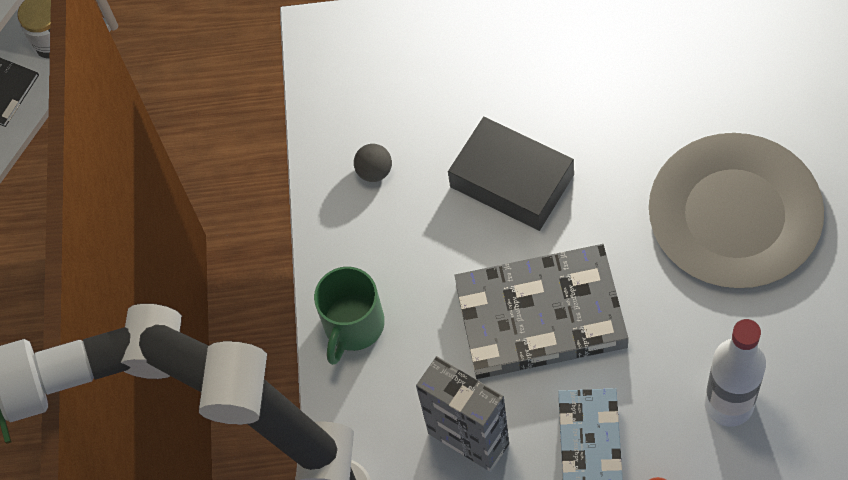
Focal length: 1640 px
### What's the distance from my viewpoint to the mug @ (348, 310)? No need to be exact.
It's about 2.1 m away.

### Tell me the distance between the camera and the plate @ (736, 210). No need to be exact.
2.1 m or so.

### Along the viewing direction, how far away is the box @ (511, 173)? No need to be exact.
The camera is 2.1 m from the box @ (511, 173).

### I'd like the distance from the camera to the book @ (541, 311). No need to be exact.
It's 2.0 m away.

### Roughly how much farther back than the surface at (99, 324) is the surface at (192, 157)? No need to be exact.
I'd say 0.9 m.

